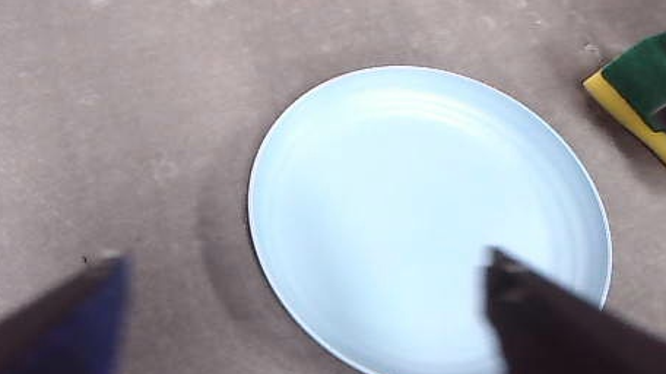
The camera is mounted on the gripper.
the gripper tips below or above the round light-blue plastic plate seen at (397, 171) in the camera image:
below
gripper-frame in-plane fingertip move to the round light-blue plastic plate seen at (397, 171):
55 millimeters right, 87 millimeters down
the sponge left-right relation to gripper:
right
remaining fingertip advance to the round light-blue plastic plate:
251 millimeters
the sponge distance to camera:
423 millimeters
